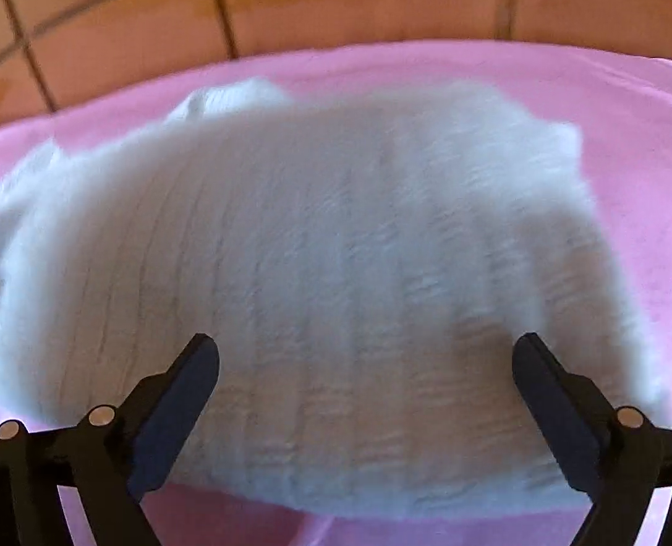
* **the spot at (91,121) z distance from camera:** 16.6 in
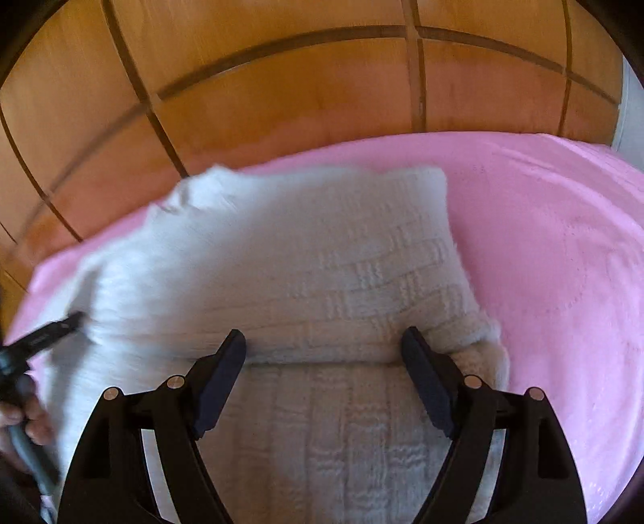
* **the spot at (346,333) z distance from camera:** 4.6 in
